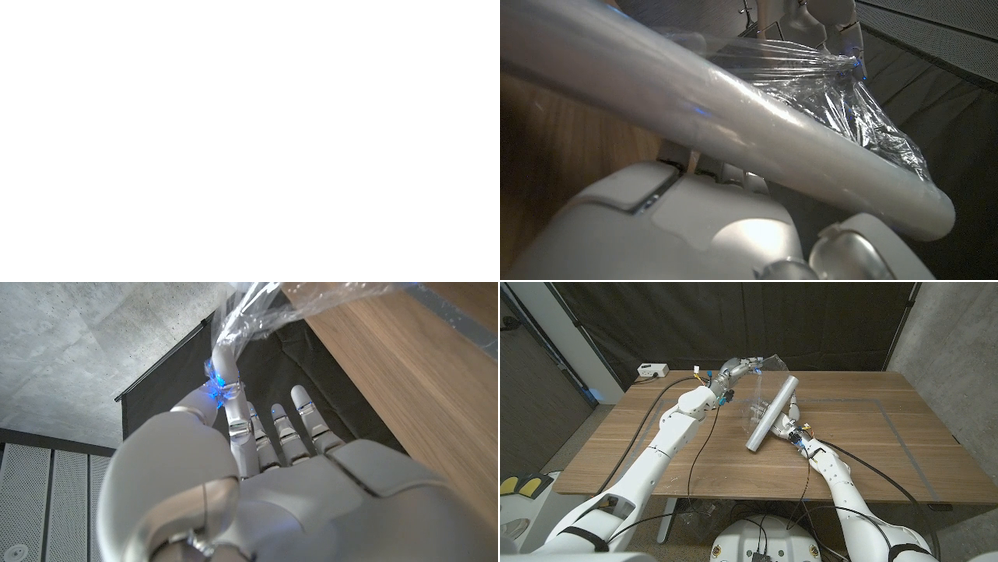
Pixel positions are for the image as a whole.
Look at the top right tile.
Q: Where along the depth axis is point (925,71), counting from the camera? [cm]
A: Estimated at 54.5 cm.
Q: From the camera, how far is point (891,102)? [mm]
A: Roughly 542 mm from the viewpoint.
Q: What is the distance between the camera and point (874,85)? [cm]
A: The depth is 58.0 cm.
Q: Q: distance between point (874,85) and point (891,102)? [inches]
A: roughly 3.1 in
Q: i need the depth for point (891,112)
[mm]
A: It's 532 mm away.
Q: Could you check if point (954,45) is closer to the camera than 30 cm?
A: No
